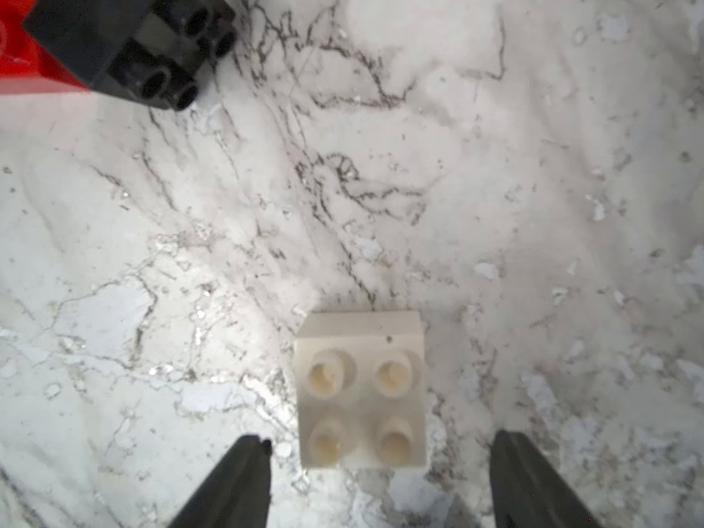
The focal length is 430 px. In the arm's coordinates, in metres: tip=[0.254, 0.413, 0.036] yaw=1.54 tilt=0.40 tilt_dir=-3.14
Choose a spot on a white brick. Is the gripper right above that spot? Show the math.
White brick: pixel (359, 389)
Going straight down, the gripper lands at: (373, 410)
Error right in the picture ≈ -0.004 m
Error up in the picture ≈ 0.006 m
Picture right, in the arm's axes = (cos(yaw), sin(yaw)) = (cos(1.54), sin(1.54)) = (0.031, 1.000)
Picture up, in the arm's axes = (-sin(yaw), cos(yaw)) = (-1.000, 0.031)
Move = error right × picture right + error up × picture up = -0.004 × (0.031, 1.000) + 0.006 × (-1.000, 0.031) = (-0.006, -0.004) m
Goal = tip + move = (0.254, 0.413) + (-0.006, -0.004) = (0.248, 0.409) m
Distance to move = √((-0.006)² + (-0.004)²) = 0.007 m
Lined up (within 0.02 m)? 0.007 < 0.02, so yes
